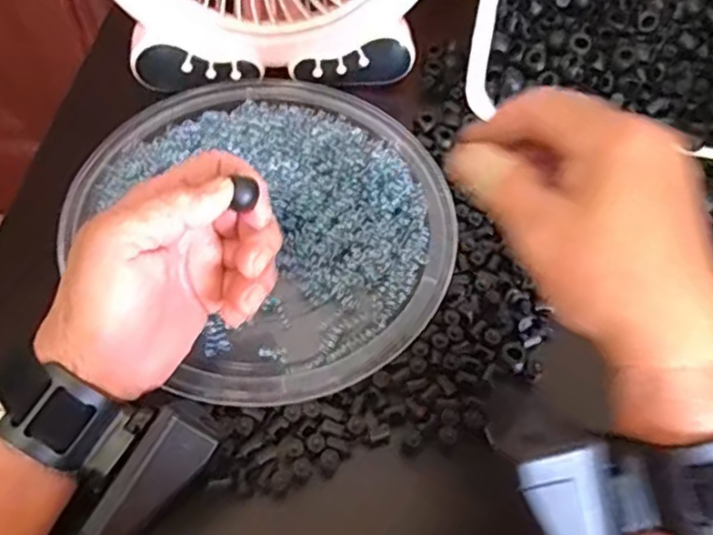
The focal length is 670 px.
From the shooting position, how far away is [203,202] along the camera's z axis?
0.952 feet

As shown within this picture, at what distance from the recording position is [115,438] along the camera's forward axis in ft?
0.98

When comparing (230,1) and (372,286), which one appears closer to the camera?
(372,286)

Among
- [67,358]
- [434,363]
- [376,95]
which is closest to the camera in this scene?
[67,358]

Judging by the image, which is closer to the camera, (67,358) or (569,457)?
(569,457)

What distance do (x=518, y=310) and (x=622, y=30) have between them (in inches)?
8.68

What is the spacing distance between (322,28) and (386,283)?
19.0cm

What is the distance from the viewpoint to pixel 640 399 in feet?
0.79

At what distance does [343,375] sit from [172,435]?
0.11 m

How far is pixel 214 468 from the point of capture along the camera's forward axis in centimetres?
34.6

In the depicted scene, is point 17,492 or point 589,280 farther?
point 17,492

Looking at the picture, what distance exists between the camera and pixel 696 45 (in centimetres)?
48.2

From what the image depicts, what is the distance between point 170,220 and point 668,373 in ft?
0.67

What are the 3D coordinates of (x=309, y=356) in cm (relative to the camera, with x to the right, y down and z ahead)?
(-2.7, 5.1, 38.4)

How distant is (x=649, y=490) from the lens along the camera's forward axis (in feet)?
0.81

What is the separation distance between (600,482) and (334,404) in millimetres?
159

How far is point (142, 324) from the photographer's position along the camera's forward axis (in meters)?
0.30

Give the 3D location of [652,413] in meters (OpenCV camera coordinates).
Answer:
(0.106, 0.052, 0.241)

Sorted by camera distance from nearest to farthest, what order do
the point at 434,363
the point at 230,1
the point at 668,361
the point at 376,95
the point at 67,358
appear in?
1. the point at 668,361
2. the point at 67,358
3. the point at 434,363
4. the point at 230,1
5. the point at 376,95

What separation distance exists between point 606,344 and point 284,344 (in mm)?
194

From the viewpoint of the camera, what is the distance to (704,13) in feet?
1.60

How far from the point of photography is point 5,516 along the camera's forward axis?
0.928 feet

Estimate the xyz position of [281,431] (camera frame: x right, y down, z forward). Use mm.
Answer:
(-40, 88, 360)
